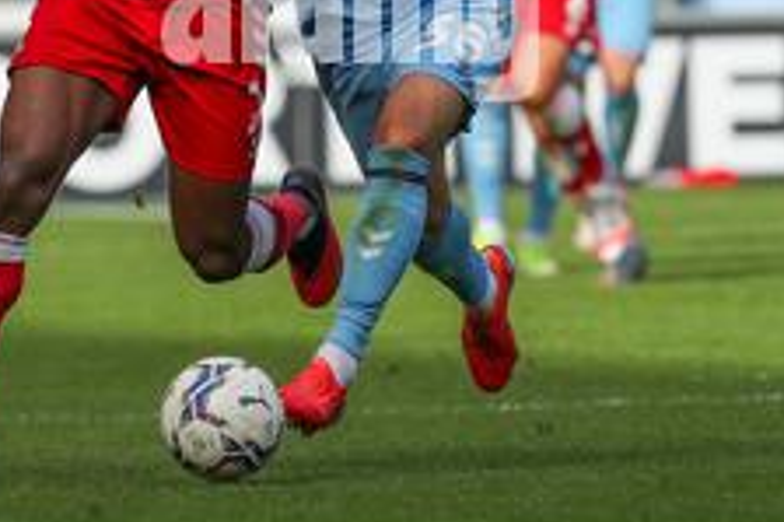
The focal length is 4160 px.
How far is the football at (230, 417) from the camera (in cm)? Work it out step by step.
Edges: (159, 417), (285, 417)
True size ≈ 28.8 cm
Size in the image = 285 − 159 = 126 px
Distance = focal length × true size / size in the image = 4160 × 28.8 / 126 = 950.9 cm
